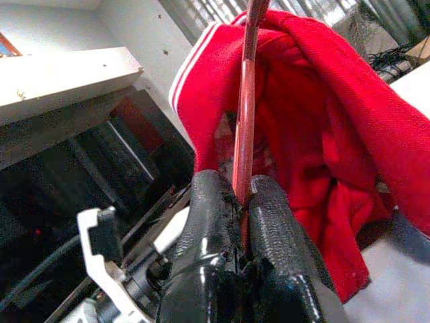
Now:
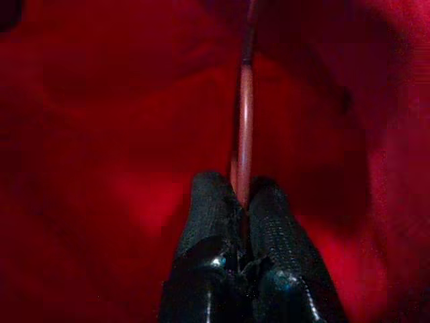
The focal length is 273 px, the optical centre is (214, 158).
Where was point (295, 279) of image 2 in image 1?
on the gripper
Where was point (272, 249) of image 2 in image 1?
on the gripper
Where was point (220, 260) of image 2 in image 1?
on the gripper
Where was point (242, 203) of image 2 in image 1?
on the gripper
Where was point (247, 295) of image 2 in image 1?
on the gripper
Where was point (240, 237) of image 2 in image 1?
on the gripper
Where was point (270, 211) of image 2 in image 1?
on the gripper
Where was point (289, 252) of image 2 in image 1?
on the gripper
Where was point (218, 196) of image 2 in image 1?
on the gripper
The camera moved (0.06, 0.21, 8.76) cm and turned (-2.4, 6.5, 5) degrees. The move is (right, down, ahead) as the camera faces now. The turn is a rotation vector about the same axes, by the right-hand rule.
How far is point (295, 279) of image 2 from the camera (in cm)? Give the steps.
In image 1: it moves with the camera, so can't triangulate
Depth ≈ 5.5 cm
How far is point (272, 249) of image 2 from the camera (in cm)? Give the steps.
In image 1: it moves with the camera, so can't triangulate
Depth ≈ 6.2 cm
